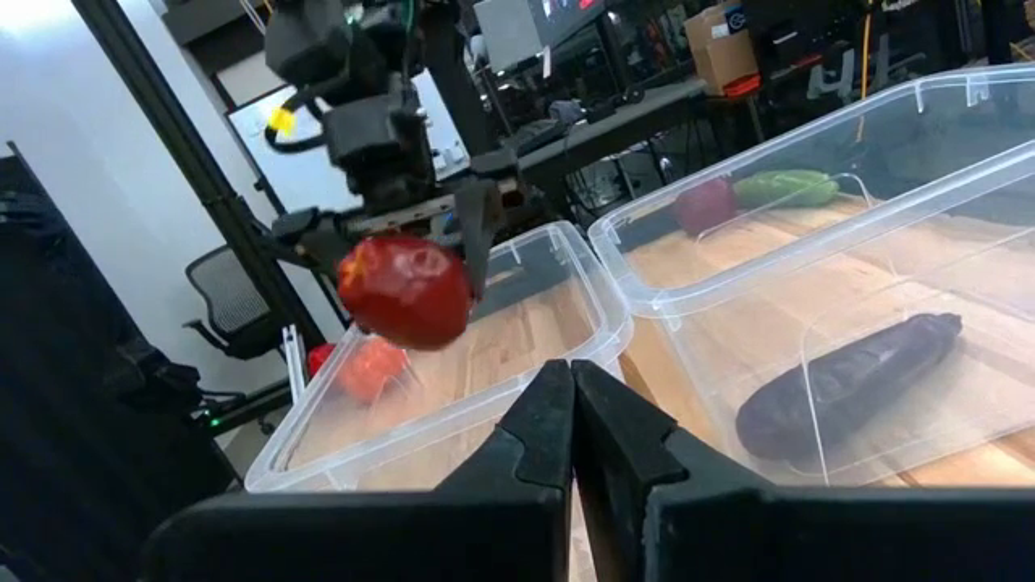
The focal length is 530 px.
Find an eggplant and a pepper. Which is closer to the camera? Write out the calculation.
Eggplant: at (864, 374), depth ≈ 23.4 cm
Pepper: at (405, 288), depth ≈ 32.4 cm
Depths: 23.4 < 32.4
Answer: eggplant
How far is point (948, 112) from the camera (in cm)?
33.2
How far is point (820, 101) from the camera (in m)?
2.604
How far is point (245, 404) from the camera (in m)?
0.820
